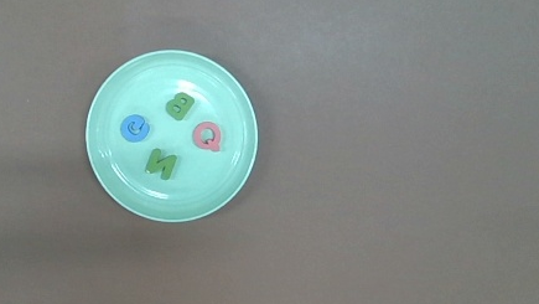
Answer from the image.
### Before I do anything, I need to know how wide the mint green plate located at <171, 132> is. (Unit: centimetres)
19.8 cm.

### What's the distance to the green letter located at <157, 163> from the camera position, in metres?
0.578 m.

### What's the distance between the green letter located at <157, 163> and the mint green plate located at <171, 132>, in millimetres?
41 mm.

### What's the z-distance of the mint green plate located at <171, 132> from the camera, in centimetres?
57.4 cm.

